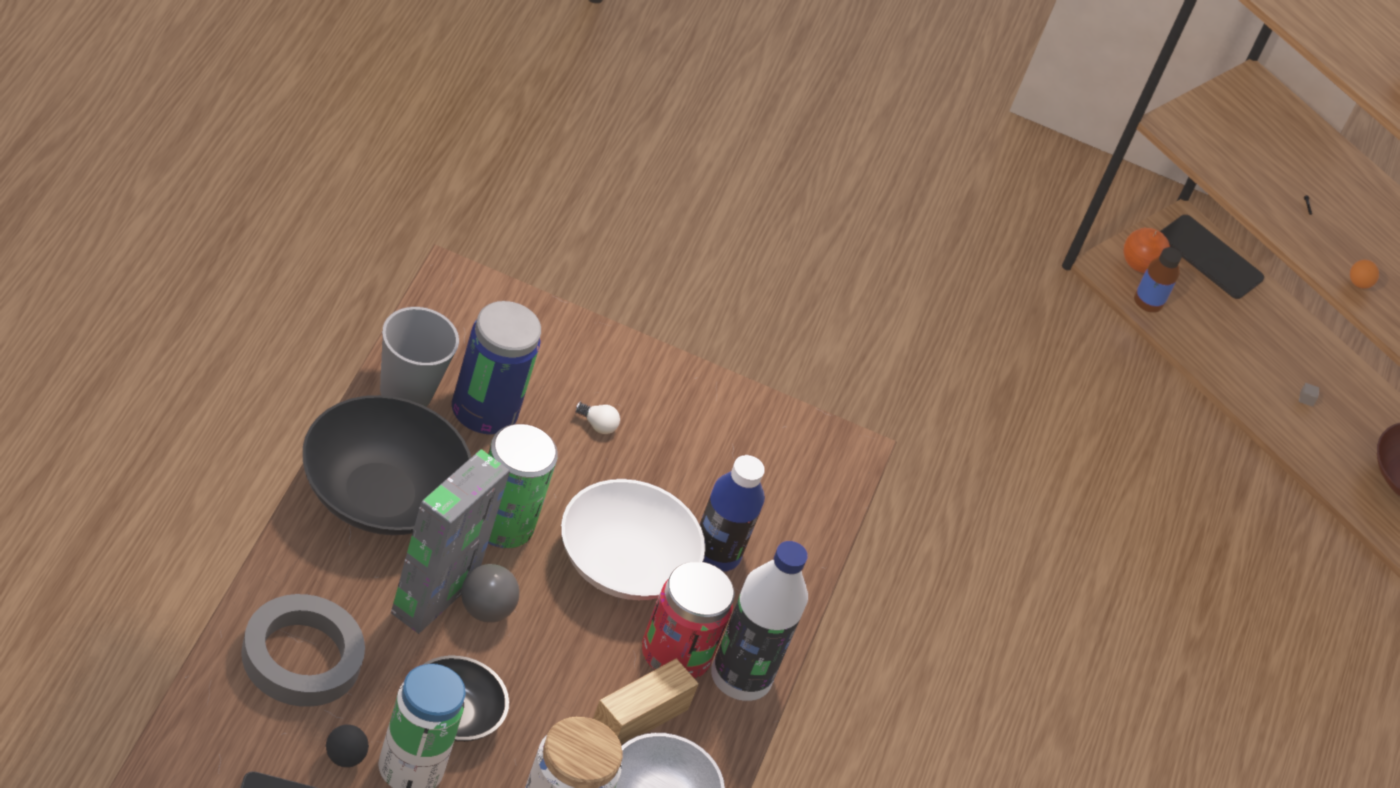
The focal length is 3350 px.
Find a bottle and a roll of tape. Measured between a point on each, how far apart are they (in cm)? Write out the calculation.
Bottle: pixel (762, 625), depth ≈ 318.8 cm
Roll of tape: pixel (295, 683), depth ≈ 313.4 cm
Offset across the image ≈ 44.1 cm
Depth offset = 318.8 - 313.4 = 5.4 cm
Total distance = √(offset across the image² + depth offset²) = √(44.1² + 5.4²) = 44.4 cm
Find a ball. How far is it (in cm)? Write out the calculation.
Location: (490, 593)
Edge pixels: (464, 606), (516, 580)
Size in the image = √((516 - 464)² + (606 - 580)²) = 58 px
True size ≈ 5.6 cm
Distance from the camera = focal length × true size / size in the image = 3350 × 5.6 / 58 = 323.4 cm
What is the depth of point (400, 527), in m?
3.25
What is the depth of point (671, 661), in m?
3.23
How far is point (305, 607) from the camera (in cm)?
319.4
